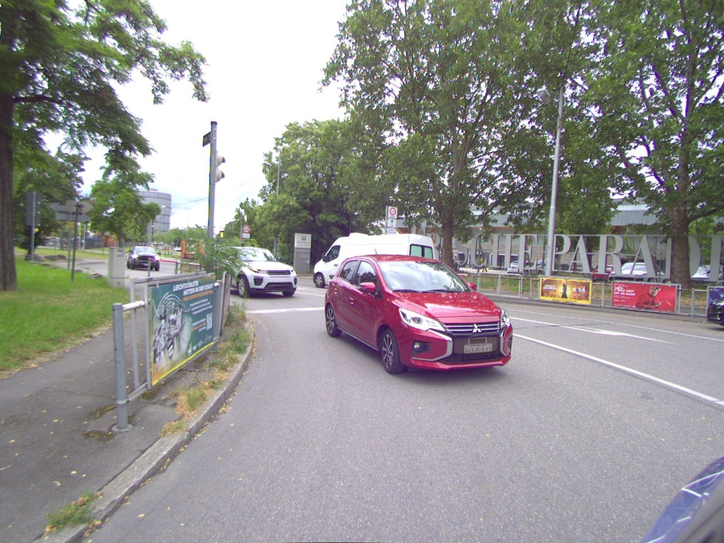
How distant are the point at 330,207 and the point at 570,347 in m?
30.7

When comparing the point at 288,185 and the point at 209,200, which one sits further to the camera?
the point at 288,185

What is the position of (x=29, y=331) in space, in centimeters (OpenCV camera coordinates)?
(-433, 75, 560)

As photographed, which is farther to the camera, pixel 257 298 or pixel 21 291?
pixel 257 298

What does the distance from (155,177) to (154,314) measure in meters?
61.8

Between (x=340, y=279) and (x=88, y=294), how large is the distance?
20.4ft

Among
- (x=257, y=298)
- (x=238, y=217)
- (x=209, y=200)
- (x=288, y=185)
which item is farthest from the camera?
(x=238, y=217)

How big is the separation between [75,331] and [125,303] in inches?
147

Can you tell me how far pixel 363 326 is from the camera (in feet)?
22.0

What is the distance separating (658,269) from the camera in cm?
2255

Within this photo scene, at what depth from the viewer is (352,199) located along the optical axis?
87.6ft

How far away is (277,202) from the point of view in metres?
35.4

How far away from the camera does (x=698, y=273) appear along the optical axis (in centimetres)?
2373

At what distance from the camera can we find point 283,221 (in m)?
37.4

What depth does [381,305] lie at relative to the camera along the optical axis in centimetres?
614

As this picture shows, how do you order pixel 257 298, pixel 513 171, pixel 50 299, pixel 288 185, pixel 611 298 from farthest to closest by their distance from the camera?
pixel 288 185 → pixel 513 171 → pixel 611 298 → pixel 257 298 → pixel 50 299

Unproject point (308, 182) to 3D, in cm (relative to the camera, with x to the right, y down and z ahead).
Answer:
(-436, -697, 3606)

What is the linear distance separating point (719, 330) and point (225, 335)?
436 inches

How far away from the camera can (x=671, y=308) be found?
50.7 feet

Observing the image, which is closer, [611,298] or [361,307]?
[361,307]

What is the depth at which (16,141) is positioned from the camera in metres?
9.82

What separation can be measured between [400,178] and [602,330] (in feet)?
51.6

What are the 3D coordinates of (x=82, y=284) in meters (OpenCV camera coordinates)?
(-7.48, 0.35, 11.60)
